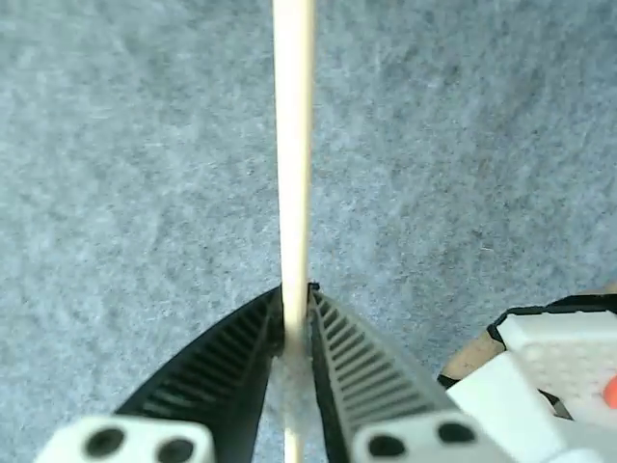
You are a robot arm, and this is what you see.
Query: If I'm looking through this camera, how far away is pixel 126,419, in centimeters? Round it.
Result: Depth: 8 centimeters.
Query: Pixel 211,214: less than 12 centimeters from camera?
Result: no
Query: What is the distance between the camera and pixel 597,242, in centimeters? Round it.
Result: Somewhere near 18 centimeters.
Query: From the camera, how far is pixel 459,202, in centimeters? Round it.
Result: Depth: 17 centimeters.
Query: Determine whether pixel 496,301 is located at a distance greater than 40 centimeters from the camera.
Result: no
